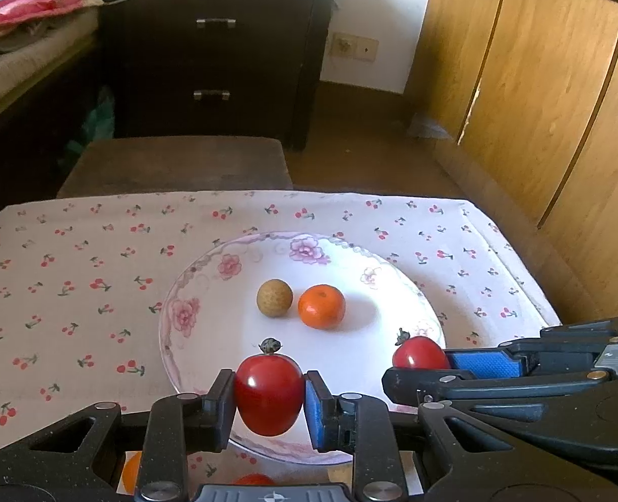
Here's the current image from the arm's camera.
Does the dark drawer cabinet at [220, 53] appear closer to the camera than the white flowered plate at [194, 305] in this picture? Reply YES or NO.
NO
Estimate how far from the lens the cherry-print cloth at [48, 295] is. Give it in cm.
about 24.6cm
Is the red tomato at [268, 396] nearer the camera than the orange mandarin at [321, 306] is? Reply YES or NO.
YES
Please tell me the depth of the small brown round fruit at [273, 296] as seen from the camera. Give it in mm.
about 256mm
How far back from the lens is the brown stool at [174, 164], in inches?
about 17.0in
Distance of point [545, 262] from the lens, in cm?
about 76.0cm
